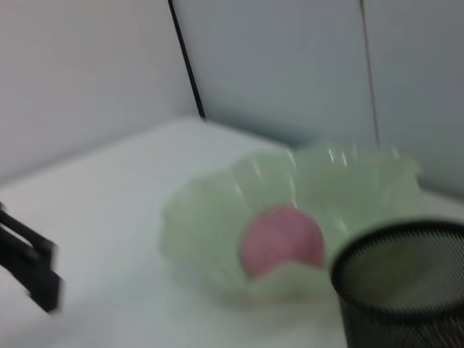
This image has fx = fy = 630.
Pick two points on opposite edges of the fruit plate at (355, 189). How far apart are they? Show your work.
Real size ≈ 20.2 cm
Opposite edges: (161, 233), (422, 213)
Size in pixels = √((422 − 161)² + (233 − 213)²) = 262 px
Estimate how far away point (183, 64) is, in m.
0.88
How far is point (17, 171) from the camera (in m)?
0.81
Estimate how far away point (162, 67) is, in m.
0.86
